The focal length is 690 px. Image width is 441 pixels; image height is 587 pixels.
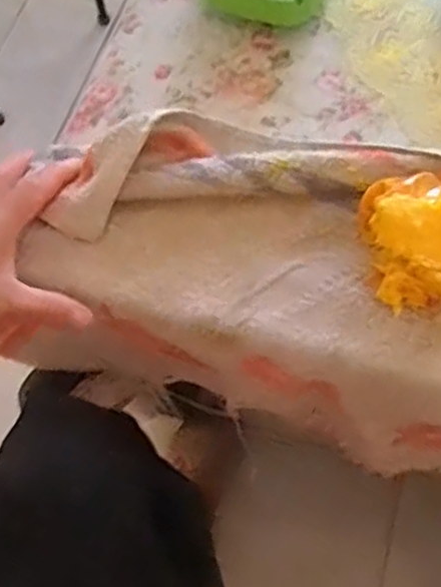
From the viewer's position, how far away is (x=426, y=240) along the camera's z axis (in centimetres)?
41.2

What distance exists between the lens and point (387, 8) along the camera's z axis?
0.532 metres

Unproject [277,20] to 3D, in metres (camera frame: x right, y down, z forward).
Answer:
(0.043, -0.207, 0.517)

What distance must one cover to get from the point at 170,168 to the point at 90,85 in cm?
12.0

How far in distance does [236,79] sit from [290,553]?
655mm

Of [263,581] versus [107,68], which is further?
[263,581]

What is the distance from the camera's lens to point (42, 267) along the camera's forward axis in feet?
1.522

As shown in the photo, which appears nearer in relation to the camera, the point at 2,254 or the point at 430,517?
the point at 2,254

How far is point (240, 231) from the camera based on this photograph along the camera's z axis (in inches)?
18.06

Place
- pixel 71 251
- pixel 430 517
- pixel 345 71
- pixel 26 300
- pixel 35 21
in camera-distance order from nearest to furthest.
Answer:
pixel 26 300 → pixel 71 251 → pixel 345 71 → pixel 430 517 → pixel 35 21

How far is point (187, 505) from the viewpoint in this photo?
534 millimetres

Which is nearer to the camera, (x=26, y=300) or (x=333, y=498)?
(x=26, y=300)

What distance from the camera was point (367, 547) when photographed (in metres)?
0.875

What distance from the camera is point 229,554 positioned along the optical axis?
960mm

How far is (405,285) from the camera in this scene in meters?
0.420

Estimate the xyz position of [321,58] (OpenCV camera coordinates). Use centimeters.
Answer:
(7.7, -17.9, 51.8)

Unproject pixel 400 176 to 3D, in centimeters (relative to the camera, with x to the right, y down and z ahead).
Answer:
(11.8, -7.7, 44.7)

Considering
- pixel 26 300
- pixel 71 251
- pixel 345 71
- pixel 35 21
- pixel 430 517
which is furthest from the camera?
pixel 35 21

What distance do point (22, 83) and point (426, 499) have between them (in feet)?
3.144

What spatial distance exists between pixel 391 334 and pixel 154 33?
30.4 cm

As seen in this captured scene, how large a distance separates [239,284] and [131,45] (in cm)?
22.8

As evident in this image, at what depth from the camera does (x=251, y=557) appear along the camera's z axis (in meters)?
0.945
